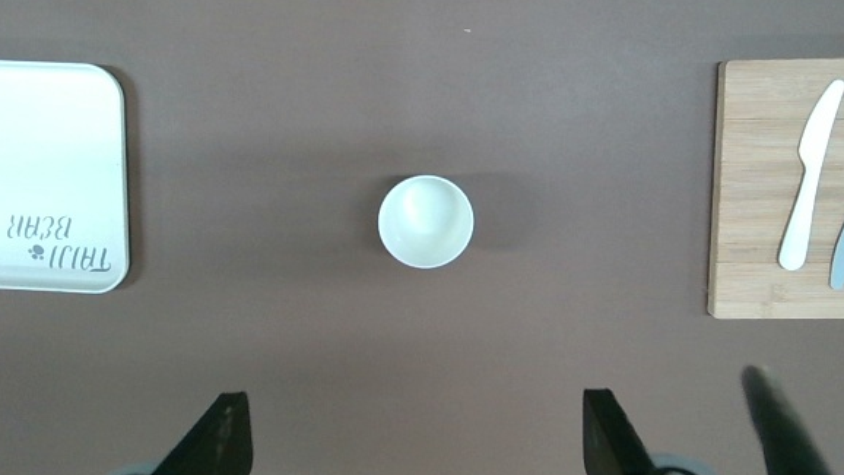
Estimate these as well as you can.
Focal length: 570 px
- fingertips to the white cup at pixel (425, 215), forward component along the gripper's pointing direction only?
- 37.2 cm
